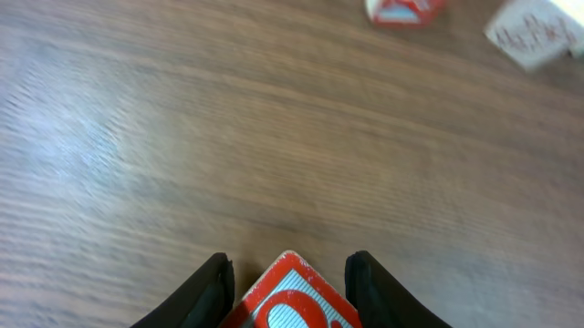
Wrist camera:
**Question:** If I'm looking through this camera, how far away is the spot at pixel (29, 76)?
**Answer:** 4.5 inches.

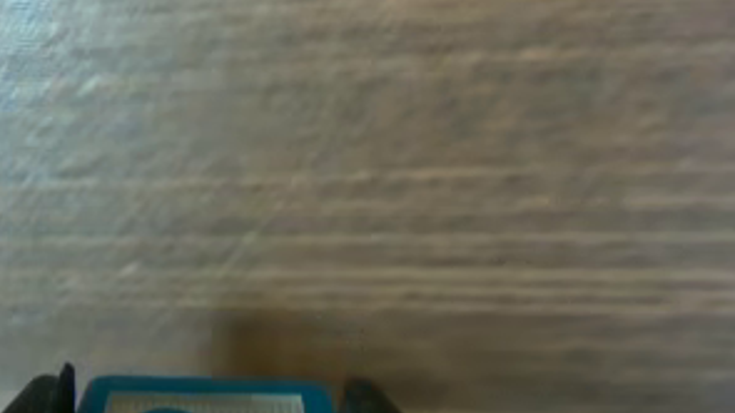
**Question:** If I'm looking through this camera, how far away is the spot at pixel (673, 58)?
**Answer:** 4.1 inches.

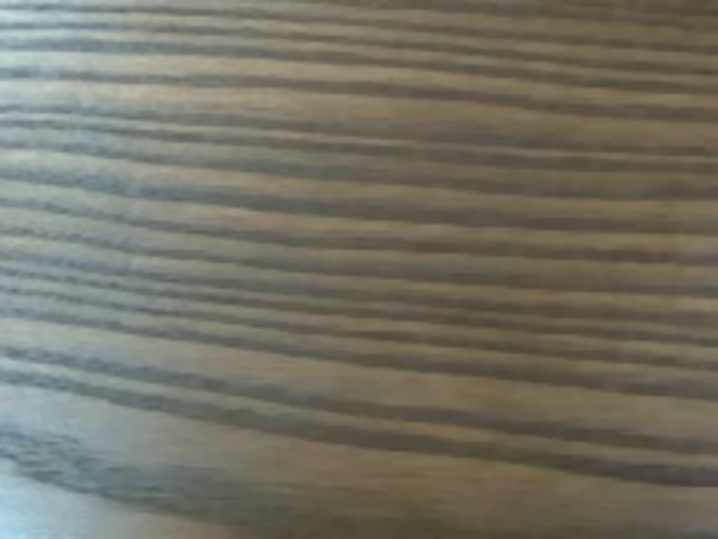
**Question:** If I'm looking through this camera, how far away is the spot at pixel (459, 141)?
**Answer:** 10.8 inches.

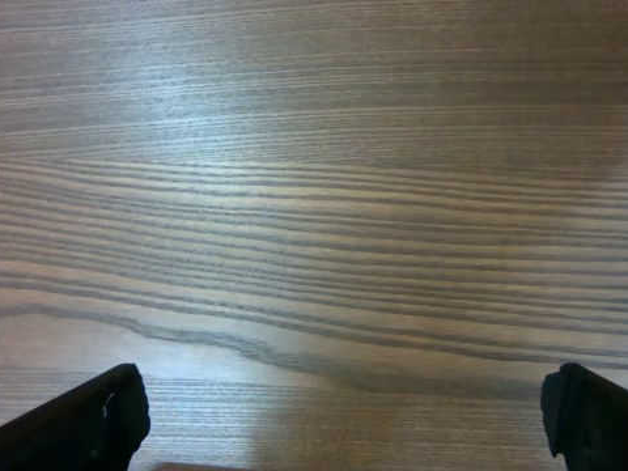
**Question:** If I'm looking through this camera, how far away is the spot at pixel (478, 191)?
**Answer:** 10.2 inches.

